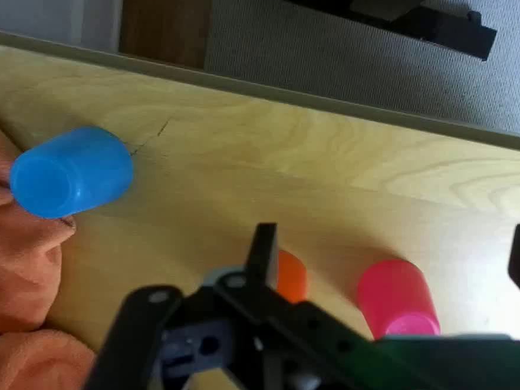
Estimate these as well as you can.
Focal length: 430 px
In this picture, the red cup at pixel (394, 301) is positioned, with respect to the blue cup at pixel (72, 173), to the right.
The vertical direction in the picture that takes the blue cup at pixel (72, 173) to the red cup at pixel (394, 301) is down.
